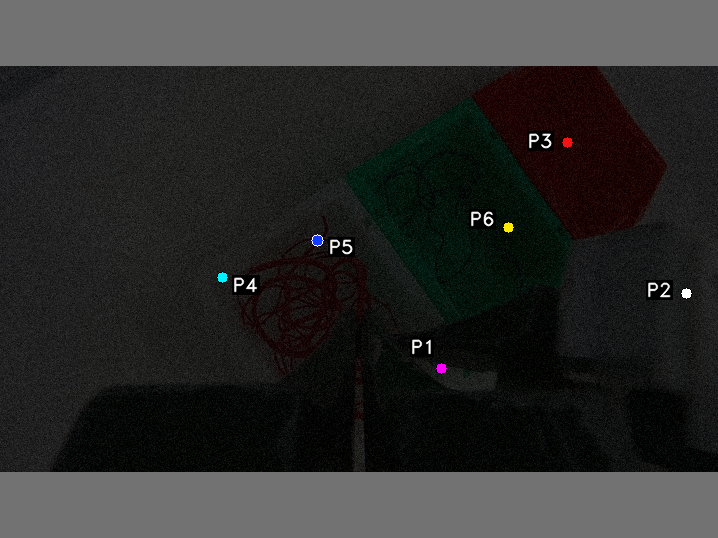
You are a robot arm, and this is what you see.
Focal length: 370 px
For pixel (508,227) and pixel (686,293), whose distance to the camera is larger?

Pixel (508,227).

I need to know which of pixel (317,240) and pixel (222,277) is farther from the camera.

Pixel (317,240).

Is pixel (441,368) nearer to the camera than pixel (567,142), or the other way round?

Pixel (441,368).

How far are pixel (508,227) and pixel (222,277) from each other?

228 millimetres.

